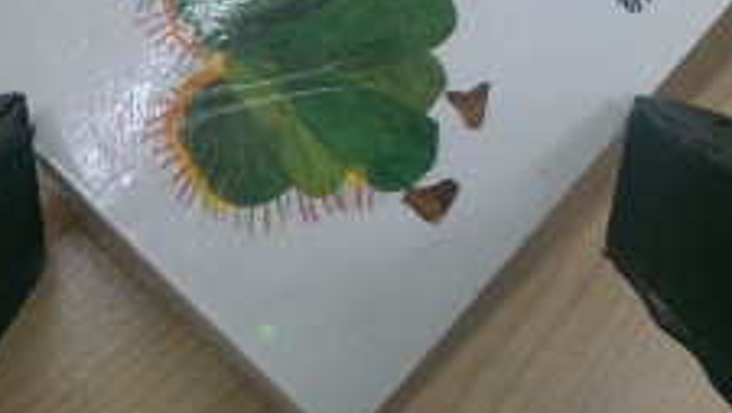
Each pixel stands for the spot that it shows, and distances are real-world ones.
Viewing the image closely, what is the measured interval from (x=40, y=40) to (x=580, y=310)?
3.80 inches

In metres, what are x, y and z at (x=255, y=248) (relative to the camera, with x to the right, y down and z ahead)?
(-0.015, 0.006, 0.096)

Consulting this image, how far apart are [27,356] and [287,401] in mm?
38

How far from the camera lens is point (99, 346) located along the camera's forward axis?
10.1 centimetres

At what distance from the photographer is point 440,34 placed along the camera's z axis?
3.93 inches

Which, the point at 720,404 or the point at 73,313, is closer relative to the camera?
the point at 73,313

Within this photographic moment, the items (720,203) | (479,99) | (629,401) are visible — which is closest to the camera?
(720,203)

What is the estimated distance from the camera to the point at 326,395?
93 millimetres

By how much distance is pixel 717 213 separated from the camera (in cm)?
8.0

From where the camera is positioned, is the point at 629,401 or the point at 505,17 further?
the point at 629,401

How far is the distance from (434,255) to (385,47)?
0.096 ft

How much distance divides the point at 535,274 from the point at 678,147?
0.148ft

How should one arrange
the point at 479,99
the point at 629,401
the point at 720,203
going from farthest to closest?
the point at 629,401 → the point at 479,99 → the point at 720,203

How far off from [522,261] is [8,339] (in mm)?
83

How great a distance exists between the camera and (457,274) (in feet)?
0.31

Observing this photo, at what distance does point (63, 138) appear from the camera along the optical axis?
8.7 centimetres

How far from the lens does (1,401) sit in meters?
0.10

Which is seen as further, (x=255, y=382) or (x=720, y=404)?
(x=720, y=404)

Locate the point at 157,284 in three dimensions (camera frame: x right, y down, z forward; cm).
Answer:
(-2.9, 1.1, 9.7)

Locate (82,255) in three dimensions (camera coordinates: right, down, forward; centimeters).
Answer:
(-4.3, 0.7, 10.4)

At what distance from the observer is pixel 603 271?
0.13 meters

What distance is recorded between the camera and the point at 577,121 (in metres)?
0.10

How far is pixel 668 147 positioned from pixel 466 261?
0.091 ft
